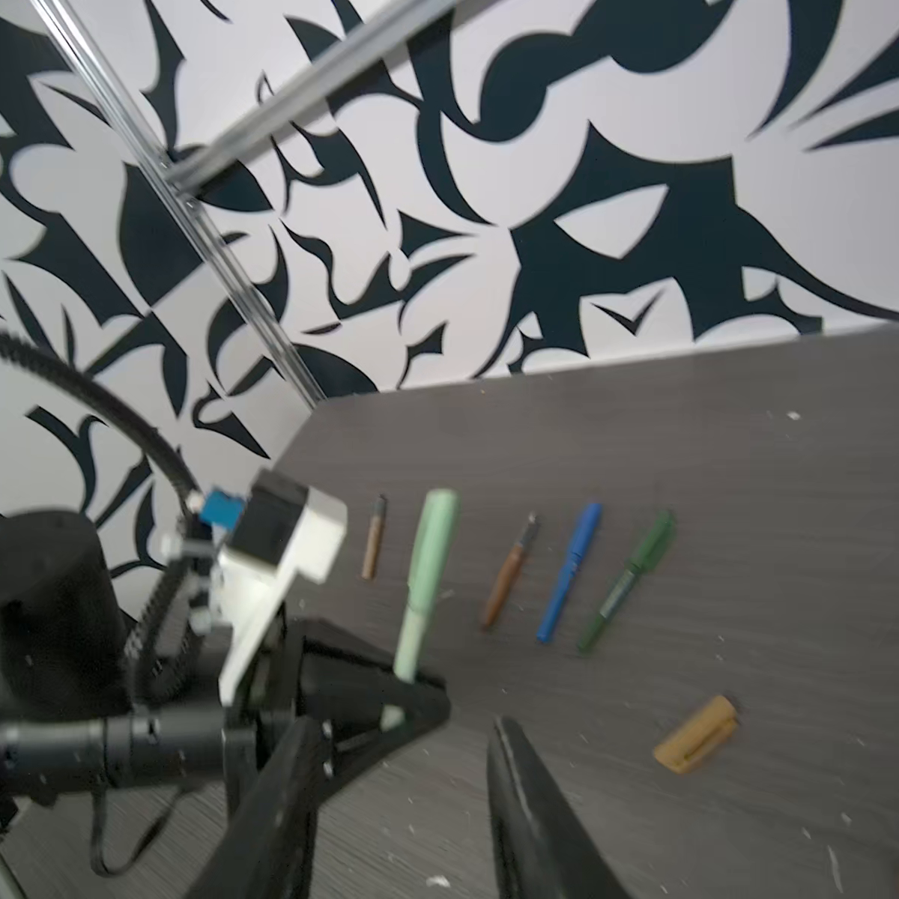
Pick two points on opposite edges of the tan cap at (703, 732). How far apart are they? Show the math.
Actual size ≈ 5.7 cm
Edge pixels: (664, 766), (734, 706)
Size in pixels = √((734 − 664)² + (766 − 706)²) = 92 px
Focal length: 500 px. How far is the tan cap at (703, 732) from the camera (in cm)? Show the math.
Distance from the camera = focal length × actual size ÷ size in pixels = 500 × 5.7 ÷ 92 = 31.0 cm
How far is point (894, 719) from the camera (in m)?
0.289
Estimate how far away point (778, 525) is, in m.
0.394
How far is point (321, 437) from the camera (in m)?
0.862
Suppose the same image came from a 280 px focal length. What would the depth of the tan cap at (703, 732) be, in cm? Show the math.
Distance from the camera = focal length × actual size ÷ size in pixels = 280 × 5.7 ÷ 92 = 17.3 cm
